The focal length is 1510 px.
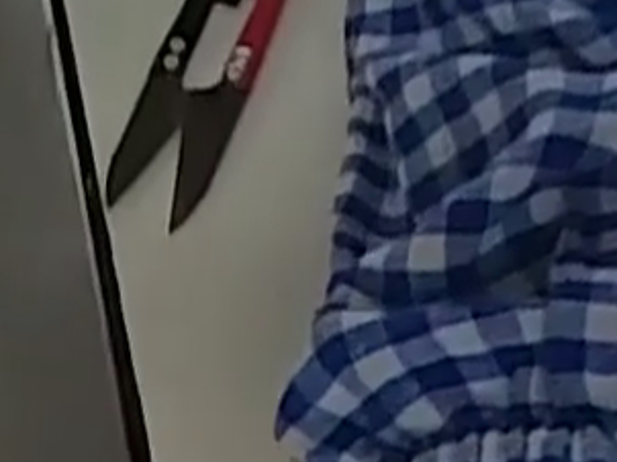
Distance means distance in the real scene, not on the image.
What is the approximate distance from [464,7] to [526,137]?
0.136 ft

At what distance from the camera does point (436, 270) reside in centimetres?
23.8

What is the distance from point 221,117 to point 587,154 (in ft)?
0.377

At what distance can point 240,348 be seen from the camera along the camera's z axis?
33.1 centimetres

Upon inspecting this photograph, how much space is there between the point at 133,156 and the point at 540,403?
12.5 centimetres

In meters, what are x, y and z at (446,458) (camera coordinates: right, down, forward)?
(0.020, 0.034, 0.224)

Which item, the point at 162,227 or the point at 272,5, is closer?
the point at 162,227

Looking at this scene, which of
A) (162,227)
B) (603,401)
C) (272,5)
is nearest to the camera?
(603,401)

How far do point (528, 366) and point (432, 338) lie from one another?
0.015 m

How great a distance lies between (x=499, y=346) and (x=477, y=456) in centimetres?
1.7

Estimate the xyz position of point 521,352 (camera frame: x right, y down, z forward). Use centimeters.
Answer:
(3.1, 1.8, 22.5)

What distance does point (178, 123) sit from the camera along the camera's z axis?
0.327 metres

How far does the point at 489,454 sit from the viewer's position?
8.69 inches

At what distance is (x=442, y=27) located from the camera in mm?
278

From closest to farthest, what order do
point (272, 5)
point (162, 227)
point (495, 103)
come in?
1. point (495, 103)
2. point (162, 227)
3. point (272, 5)

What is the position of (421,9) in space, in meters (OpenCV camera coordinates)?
(0.021, -0.041, 0.284)

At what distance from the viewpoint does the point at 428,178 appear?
266 millimetres

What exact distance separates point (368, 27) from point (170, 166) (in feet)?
0.181

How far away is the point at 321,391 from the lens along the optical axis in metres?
0.238

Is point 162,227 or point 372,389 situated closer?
point 372,389

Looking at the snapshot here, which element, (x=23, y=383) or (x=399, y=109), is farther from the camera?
(x=23, y=383)

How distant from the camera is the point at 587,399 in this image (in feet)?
0.730

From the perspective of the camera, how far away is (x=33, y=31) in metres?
0.352
